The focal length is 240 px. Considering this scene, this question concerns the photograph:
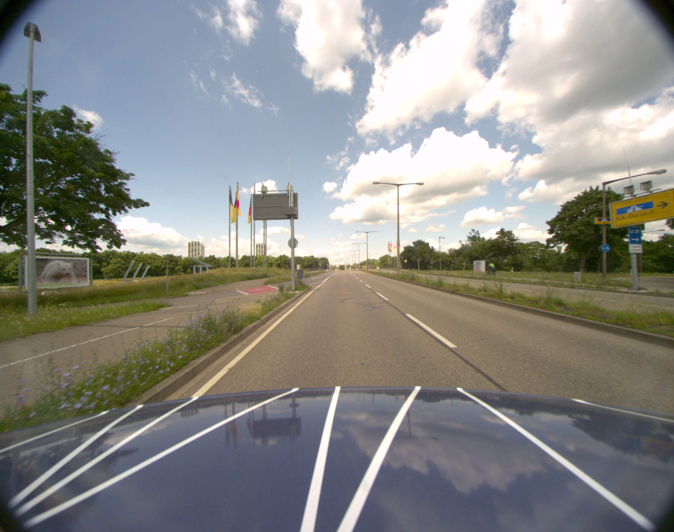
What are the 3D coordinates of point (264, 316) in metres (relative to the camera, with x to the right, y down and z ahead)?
(-2.24, 1.47, 7.22)

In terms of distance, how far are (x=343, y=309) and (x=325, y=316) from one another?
1.31 m

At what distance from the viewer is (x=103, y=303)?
13.8m

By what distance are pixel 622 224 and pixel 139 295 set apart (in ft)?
95.3

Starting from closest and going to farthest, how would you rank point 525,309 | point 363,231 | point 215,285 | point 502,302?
point 525,309 → point 502,302 → point 215,285 → point 363,231

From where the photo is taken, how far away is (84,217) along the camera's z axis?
510 inches

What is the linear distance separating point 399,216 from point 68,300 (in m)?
27.0

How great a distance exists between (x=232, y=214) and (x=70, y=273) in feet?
92.0

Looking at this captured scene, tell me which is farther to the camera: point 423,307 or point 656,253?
point 656,253

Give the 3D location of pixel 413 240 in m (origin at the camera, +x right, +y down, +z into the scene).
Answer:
(24.48, -9.00, 77.13)

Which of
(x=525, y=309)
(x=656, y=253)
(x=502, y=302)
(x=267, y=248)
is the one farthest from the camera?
(x=656, y=253)

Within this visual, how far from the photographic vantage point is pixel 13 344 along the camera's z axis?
4.73m

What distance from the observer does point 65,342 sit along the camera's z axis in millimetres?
4999

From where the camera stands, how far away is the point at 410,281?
19.0 m

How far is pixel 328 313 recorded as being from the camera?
839 centimetres

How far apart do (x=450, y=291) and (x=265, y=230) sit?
174ft

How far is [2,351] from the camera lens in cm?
444

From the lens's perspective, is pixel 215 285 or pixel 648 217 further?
pixel 215 285

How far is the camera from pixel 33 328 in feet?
19.0

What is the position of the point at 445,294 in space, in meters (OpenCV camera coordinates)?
(5.49, 1.32, 12.14)

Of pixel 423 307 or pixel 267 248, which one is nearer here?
pixel 423 307

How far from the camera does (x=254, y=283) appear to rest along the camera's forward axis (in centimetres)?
2696

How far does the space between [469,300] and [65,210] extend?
66.9 ft
